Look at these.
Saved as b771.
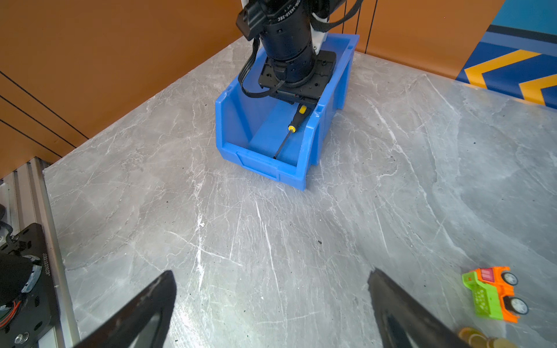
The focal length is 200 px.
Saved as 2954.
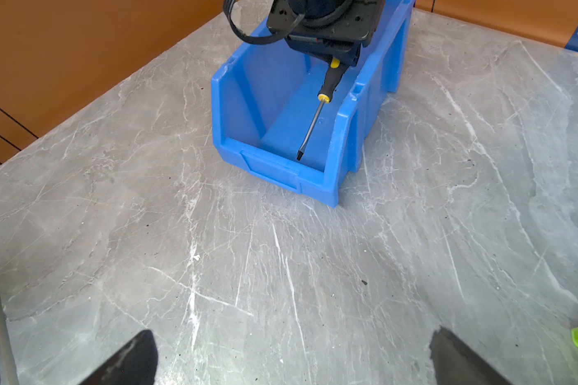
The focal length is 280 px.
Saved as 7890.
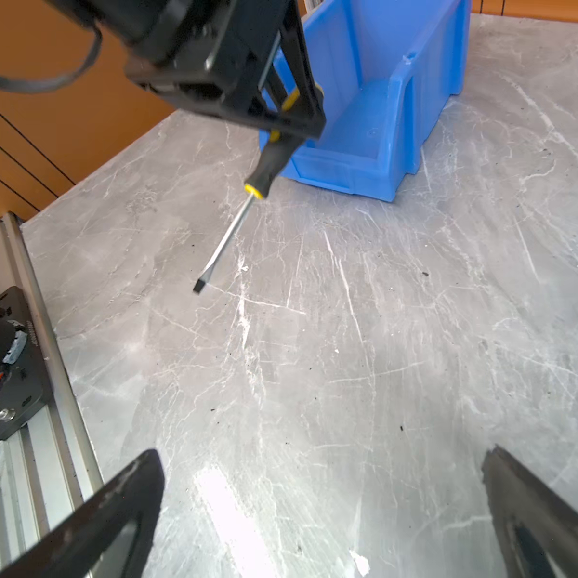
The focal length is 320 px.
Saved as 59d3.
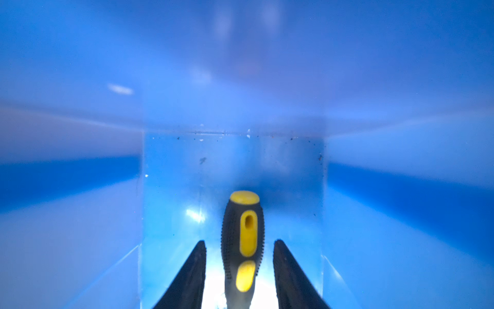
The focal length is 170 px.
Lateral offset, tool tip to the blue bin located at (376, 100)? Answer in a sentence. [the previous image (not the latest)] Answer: The off-center distance of the blue bin located at (376, 100) from the gripper centerline is 7.6 centimeters right.
